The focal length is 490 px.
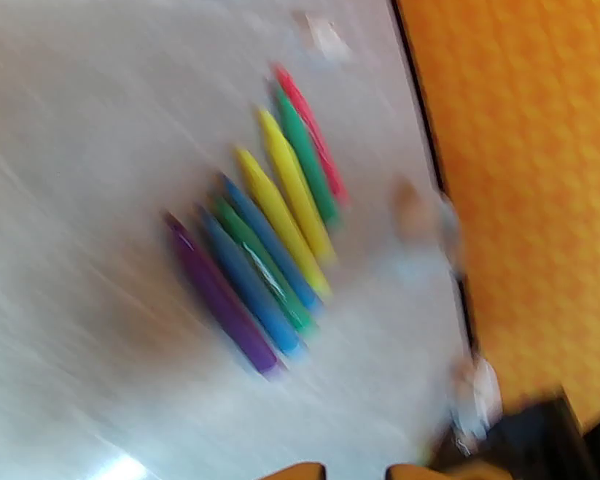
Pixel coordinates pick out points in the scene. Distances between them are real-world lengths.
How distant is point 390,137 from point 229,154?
288 mm

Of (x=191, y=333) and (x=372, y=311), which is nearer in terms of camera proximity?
(x=191, y=333)

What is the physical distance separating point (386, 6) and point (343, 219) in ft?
1.201

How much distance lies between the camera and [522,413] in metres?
0.158

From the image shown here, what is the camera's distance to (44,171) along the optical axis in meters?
0.198

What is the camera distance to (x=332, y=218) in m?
0.379

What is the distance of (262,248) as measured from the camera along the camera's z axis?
303 millimetres

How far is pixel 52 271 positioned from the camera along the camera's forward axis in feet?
0.645

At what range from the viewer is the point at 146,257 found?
0.244 meters

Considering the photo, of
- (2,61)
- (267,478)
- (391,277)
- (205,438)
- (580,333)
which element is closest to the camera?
(267,478)

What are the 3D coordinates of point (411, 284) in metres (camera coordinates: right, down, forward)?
(0.125, 0.050, 0.542)

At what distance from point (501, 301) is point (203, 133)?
2.011 ft

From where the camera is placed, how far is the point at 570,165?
635 millimetres

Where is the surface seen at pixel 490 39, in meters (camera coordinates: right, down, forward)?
(0.279, -0.301, 0.647)

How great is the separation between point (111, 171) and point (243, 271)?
0.321ft

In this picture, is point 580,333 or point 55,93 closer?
point 55,93

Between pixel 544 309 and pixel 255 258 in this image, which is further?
pixel 544 309

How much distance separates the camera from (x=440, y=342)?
1.974 feet

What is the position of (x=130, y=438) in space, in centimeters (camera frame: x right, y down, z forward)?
(-8.5, 9.7, 21.5)

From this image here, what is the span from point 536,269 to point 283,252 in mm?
535

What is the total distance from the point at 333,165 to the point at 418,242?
147mm

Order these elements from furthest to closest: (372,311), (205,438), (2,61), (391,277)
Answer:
(391,277)
(372,311)
(205,438)
(2,61)

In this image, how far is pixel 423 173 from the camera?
24.82 inches
